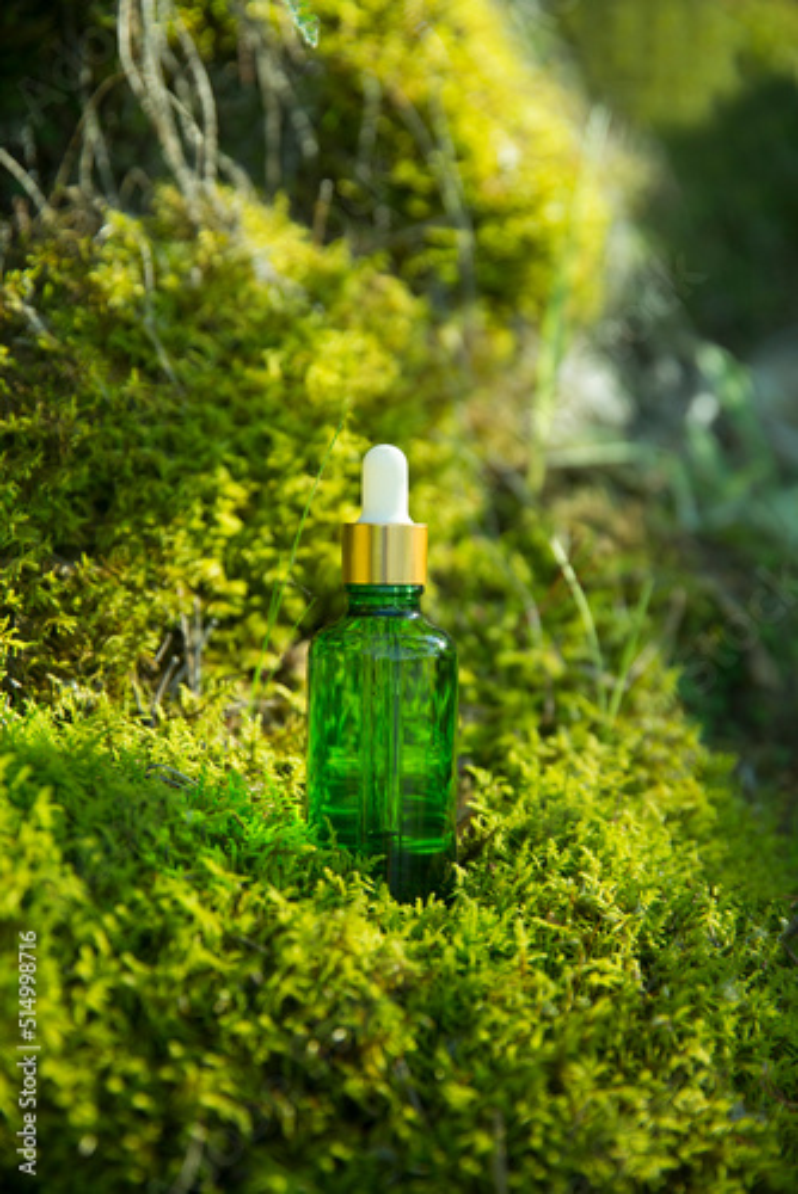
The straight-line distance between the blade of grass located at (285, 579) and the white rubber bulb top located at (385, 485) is 4.1 centimeters.
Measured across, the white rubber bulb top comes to 1.0 centimeters.
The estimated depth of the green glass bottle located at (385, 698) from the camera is 24.4 centimeters.
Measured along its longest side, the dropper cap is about 3.0 centimeters.
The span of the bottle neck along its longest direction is 1.6 centimeters.
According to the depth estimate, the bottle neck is 24.7 centimeters from the camera.
